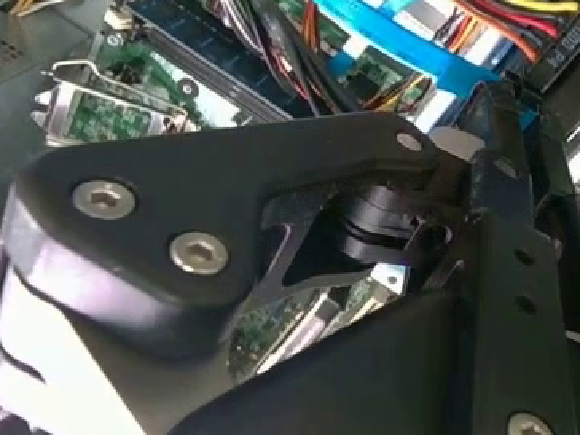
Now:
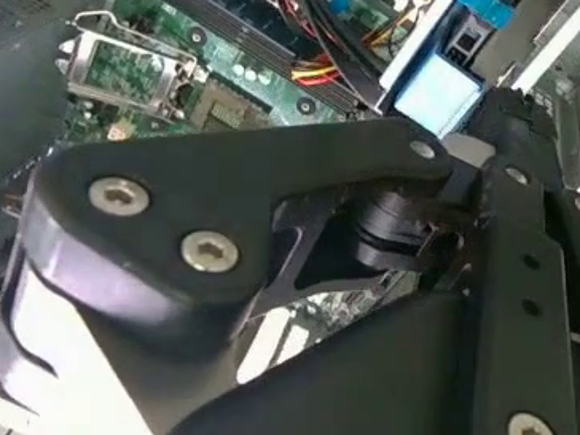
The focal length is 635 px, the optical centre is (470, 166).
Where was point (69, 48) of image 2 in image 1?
[46, 100]
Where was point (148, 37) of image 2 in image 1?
[135, 89]
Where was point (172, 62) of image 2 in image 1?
[161, 116]
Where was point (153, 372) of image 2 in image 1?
on the gripper
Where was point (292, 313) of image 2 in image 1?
hidden
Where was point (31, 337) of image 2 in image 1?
on the gripper
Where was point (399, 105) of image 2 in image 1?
hidden
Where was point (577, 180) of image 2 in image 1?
out of view
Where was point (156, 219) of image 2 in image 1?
on the gripper
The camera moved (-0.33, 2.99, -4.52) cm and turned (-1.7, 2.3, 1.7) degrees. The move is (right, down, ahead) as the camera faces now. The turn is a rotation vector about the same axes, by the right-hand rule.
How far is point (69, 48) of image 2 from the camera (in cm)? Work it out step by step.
In image 1: (46, 100)
Lens distortion: too large to triangulate
Estimated depth ≈ 35.4 cm
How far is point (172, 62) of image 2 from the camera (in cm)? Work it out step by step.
In image 1: (161, 116)
Lens distortion: small
Corrected for the turn = (161, 116) rotated by (1.7, -2.3, -1.7) degrees = (126, 106)
Disparity in x = 126 − 172 = -46 px
Pixels from centre = 126 − 470 = -344 px
Depth = (focal length × move right − pixels from centre × move ahead) ÷ disparity = (635 × (-0.33) − (-344) × (-4.52)) ÷ (-46) = (-209.55 − 1554.88) ÷ (-46) = -1764.43 ÷ (-46) = 38.4 cm
